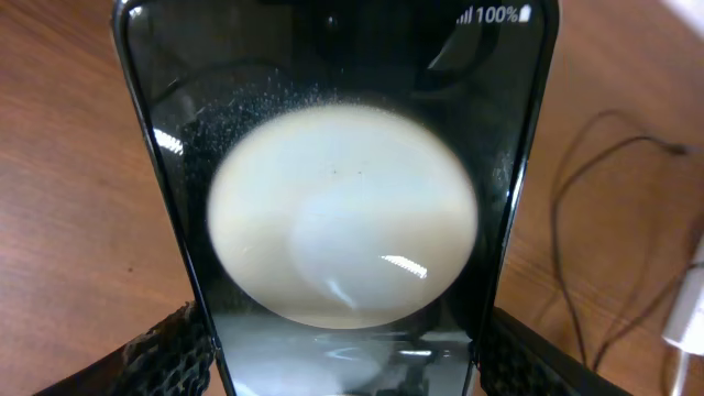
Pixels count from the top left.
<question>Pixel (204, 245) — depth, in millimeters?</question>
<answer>82 mm</answer>
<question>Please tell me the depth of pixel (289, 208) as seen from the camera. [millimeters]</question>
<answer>79 mm</answer>
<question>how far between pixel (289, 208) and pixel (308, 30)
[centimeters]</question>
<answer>3.6 cm</answer>
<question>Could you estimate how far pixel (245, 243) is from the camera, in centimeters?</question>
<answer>8.2 cm</answer>
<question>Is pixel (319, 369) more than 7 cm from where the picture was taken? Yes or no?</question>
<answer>yes</answer>
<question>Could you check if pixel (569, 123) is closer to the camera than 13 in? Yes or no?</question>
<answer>no</answer>
